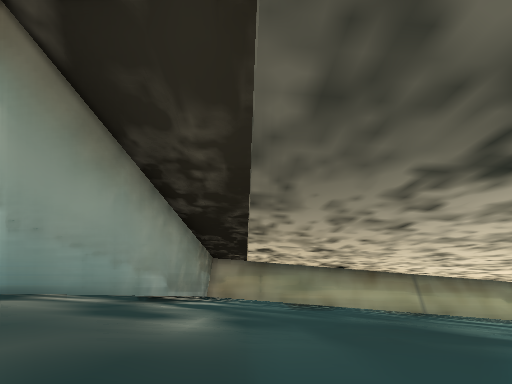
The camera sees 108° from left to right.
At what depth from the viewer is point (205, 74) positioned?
92mm

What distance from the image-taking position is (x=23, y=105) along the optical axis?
3.25 inches

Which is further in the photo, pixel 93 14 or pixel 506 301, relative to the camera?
pixel 506 301

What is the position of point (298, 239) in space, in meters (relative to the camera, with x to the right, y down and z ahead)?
(0.075, 0.084, 0.328)

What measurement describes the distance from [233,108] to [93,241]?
127 millimetres

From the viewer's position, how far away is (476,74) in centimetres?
8.4

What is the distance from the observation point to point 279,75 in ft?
0.297

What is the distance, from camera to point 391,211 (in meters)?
0.209

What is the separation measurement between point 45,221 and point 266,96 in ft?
0.430

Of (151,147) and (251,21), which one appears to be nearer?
(251,21)

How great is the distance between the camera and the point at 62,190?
0.102 m

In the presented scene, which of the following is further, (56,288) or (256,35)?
(56,288)

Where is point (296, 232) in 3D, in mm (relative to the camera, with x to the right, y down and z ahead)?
(64, 64, 296)

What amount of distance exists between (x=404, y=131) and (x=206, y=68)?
11.9cm

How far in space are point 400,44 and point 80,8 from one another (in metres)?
0.129

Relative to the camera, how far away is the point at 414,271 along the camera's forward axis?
52.3 cm

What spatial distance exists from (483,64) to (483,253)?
16.52 inches

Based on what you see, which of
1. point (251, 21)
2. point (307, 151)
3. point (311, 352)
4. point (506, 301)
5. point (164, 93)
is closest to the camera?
point (311, 352)

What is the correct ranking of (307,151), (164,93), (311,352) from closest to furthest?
1. (311,352)
2. (164,93)
3. (307,151)

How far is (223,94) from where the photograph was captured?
10.1cm

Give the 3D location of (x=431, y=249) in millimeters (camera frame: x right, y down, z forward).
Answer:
(307, 101, 326)

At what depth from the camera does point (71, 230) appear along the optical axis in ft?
0.359
